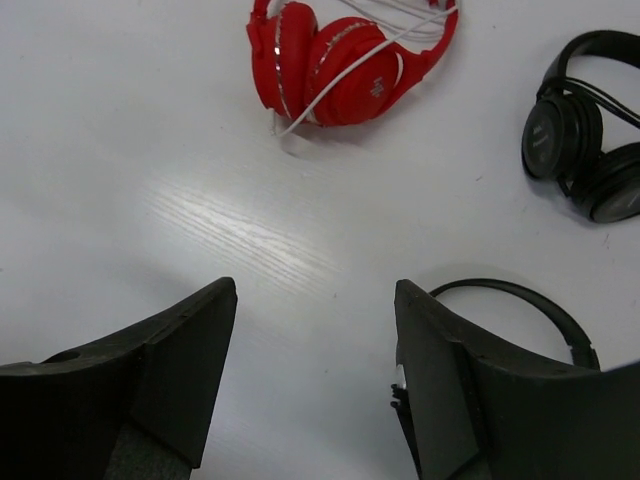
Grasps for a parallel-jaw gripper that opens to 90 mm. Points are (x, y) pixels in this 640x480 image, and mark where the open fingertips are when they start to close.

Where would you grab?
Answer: [[513, 310], [526, 278]]

